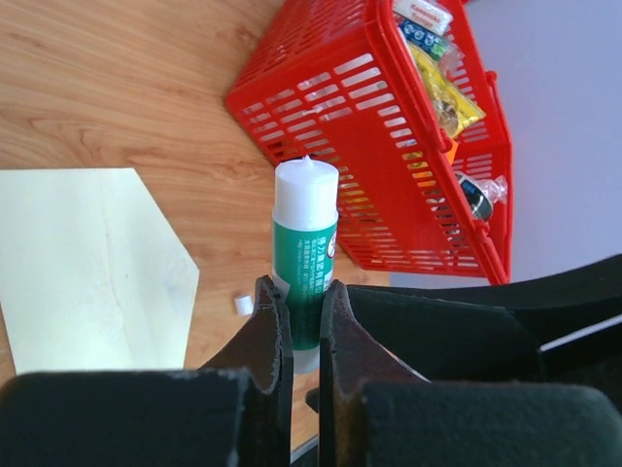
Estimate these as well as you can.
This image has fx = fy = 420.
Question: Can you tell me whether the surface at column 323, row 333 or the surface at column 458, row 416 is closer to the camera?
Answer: surface at column 458, row 416

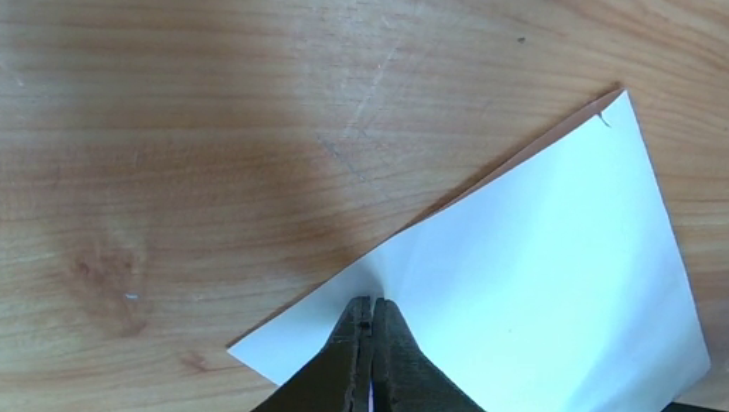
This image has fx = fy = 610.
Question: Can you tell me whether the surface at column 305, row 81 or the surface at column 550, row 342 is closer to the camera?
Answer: surface at column 305, row 81

